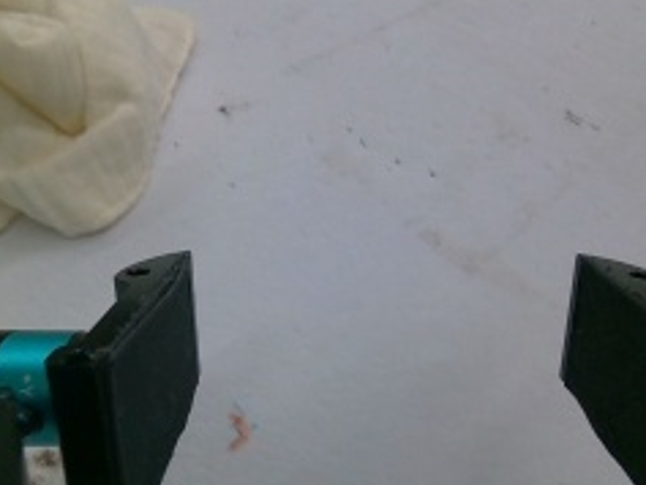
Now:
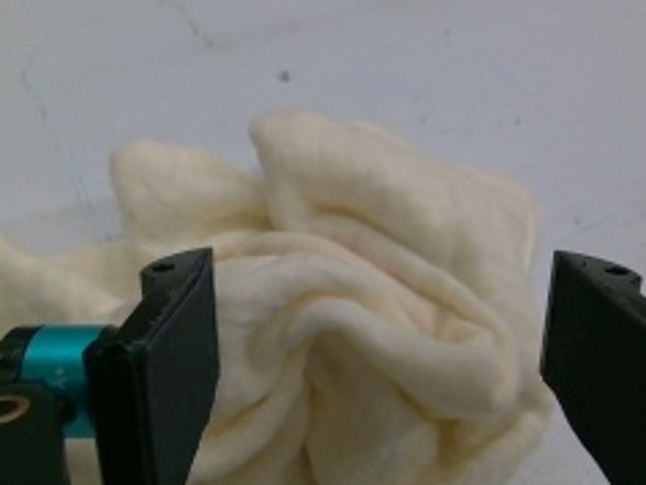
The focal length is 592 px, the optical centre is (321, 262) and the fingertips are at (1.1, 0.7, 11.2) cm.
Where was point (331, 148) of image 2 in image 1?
out of view
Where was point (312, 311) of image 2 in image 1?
out of view
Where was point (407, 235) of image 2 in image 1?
[13, 2]
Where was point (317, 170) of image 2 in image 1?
out of view
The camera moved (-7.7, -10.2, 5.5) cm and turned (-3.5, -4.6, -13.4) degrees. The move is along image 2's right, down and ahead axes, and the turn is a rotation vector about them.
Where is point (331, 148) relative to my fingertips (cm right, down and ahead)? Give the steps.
In image 1: out of view, so can't triangulate
Estimated depth ≈ 13.0 cm
Right of the camera = (x - centre x) · depth / focal length = (331 - 321) · 13.0 / 592 = 0.2 cm
Down from the camera = (y - centre y) · depth / focal length = (148 - 262) · 13.0 / 592 = -2.5 cm
From the fingertips = (right, down, depth) - fingertips = (0.2, -2.5, 13.0) - (1.1, 0.7, 11.2) = (-0.9, -3.2, 1.8) cm
If I closed now, would that point be between the fingertips? no
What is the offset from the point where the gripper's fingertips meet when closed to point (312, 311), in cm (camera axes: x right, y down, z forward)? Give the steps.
In image 1: out of view, so can't triangulate
Estimated depth ≈ 10.0 cm
Right of the camera = (x - centre x) · depth / focal length = (312 - 321) · 10.0 / 592 = -0.2 cm
Down from the camera = (y - centre y) · depth / focal length = (311 - 262) · 10.0 / 592 = 0.8 cm
From the fingertips = (right, down, depth) - fingertips = (-0.2, 0.8, 10.0) - (1.1, 0.7, 11.2) = (-1.3, 0.1, -1.2) cm
If I closed now, would that point be between the fingertips? yes
